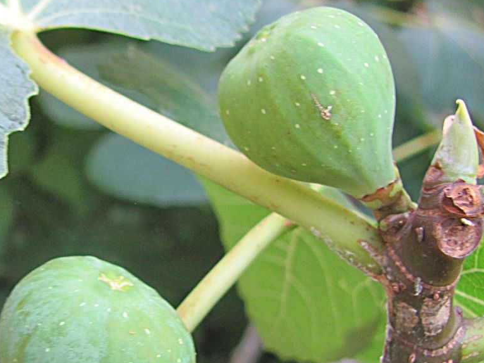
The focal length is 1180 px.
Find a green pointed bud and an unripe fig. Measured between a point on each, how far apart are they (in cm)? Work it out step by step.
Green pointed bud: at (457, 148), depth ≈ 21.2 cm
Unripe fig: at (93, 355), depth ≈ 21.7 cm
Difference across the image ≈ 7.6 cm
Depth difference = 21.7 - 21.2 = 0.5 cm
Straight-line distance = sqrt(difference across the image^2 + depth difference^2) = sqrt(7.6^2 + 0.5^2) = 7.6 cm
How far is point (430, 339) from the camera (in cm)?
22.1
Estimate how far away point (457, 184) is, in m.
0.210
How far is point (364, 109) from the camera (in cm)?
22.3
